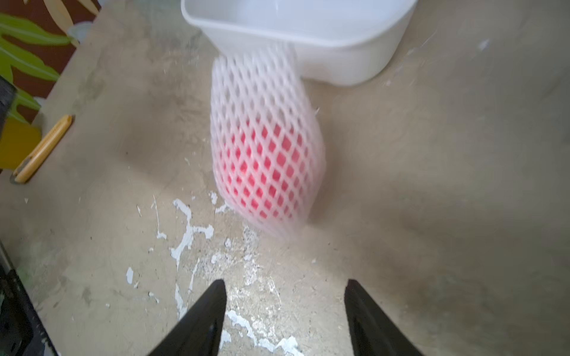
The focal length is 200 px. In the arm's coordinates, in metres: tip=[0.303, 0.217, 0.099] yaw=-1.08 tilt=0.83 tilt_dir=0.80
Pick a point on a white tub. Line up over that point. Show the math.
White tub: at (357, 46)
Going straight down, the gripper lands at: (316, 272)
Error right in the picture ≈ 0.048 m
Error up in the picture ≈ 0.149 m
Picture right, in the arm's axes = (cos(yaw), sin(yaw)) = (cos(-1.08), sin(-1.08)) = (0.471, -0.882)
Picture up, in the arm's axes = (-sin(yaw), cos(yaw)) = (0.882, 0.471)
Move = error right * picture right + error up * picture up = 0.048 * (0.471, -0.882) + 0.149 * (0.882, 0.471) = (0.154, 0.028) m
Goal = tip + move = (0.303, 0.217) + (0.154, 0.028) = (0.457, 0.245) m
Distance to move = sqrt(0.154^2 + 0.028^2) = 0.157 m
Lined up before the move (within 0.02 m)? 0.157 >= 0.02, so no
